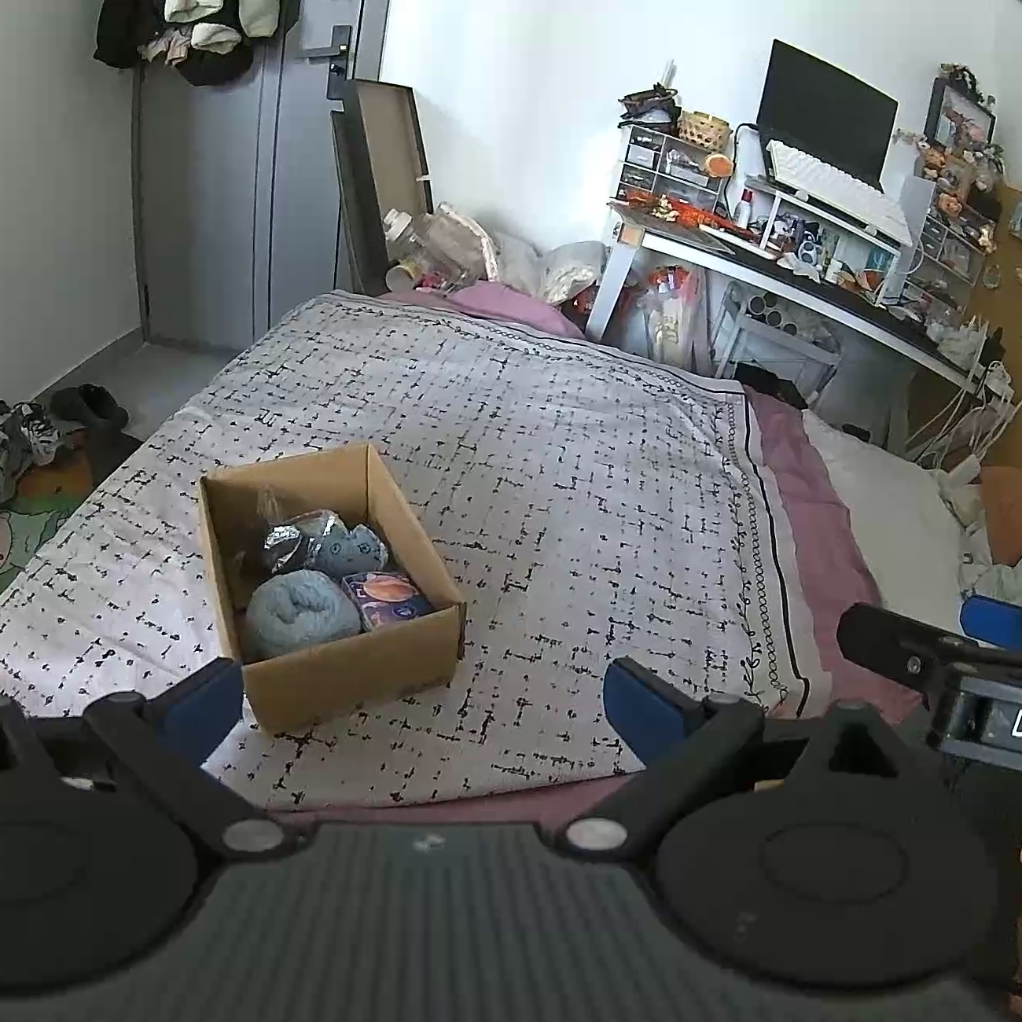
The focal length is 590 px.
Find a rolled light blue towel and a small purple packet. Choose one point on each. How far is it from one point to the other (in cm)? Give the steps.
Rolled light blue towel: pixel (297, 614), depth ~ 40.9 cm
Small purple packet: pixel (388, 597), depth ~ 42.5 cm
Gap in the image plane ~ 6.6 cm
Depth gap = 42.5 - 40.9 = 1.6 cm
Total distance = sqrt(gap in the image plane**2 + depth gap**2) = sqrt(6.6**2 + 1.6**2) = 6.8 cm
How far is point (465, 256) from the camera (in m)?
1.111
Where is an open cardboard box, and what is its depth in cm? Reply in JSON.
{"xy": [352, 675], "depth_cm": 37.5}
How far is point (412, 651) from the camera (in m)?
0.380
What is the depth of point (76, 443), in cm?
128.7
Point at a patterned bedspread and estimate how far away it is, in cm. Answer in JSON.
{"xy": [550, 471], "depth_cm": 64.8}
